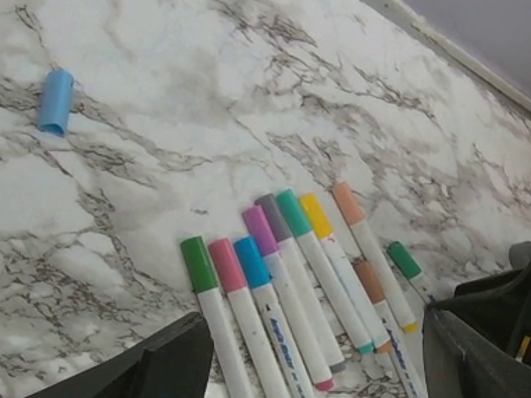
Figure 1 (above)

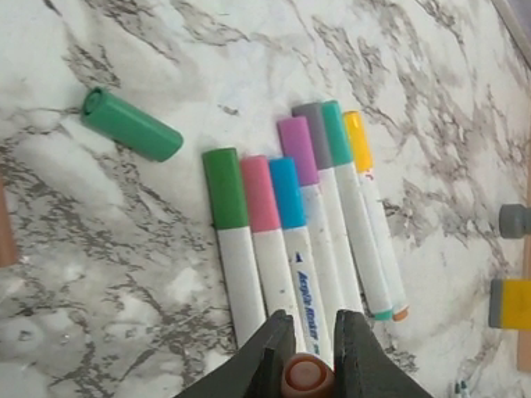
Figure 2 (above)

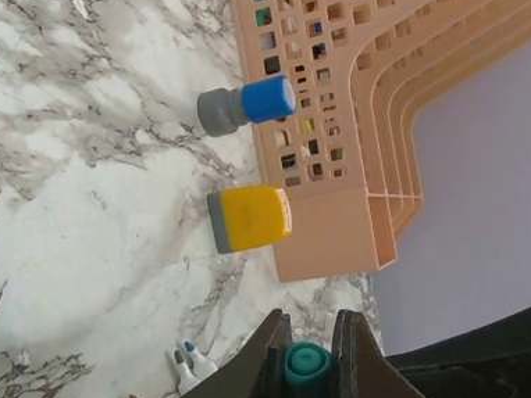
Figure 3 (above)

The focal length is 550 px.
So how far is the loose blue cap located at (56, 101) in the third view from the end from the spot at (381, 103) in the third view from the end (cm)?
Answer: Straight line: 26.3 cm.
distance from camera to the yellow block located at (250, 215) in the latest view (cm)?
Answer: I'd say 37.4 cm.
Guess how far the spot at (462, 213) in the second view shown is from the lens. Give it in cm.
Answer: Looks like 40.8 cm.
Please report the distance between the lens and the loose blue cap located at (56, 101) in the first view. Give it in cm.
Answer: Roughly 28.4 cm.
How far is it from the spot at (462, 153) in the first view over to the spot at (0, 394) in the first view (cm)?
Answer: Just about 42.4 cm.
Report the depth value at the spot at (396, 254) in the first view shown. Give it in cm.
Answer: Roughly 40.5 cm.
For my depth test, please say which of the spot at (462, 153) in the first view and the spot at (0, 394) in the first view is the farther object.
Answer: The spot at (462, 153) in the first view lies farther out.
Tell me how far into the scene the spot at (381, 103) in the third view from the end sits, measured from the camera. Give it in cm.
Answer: Around 45.5 cm.
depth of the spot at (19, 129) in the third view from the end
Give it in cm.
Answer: 28.0 cm, roughly.
